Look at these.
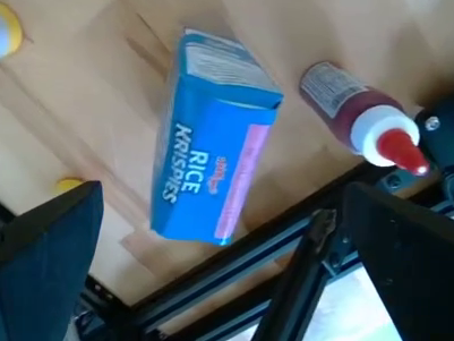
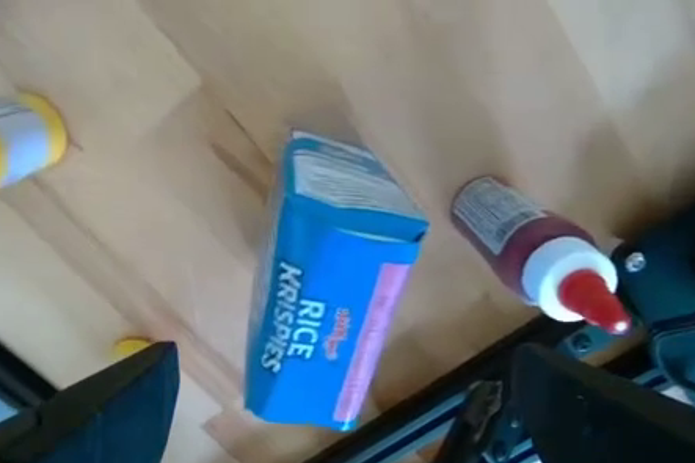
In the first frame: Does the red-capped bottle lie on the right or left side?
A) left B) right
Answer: B
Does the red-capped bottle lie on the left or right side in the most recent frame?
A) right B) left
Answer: A
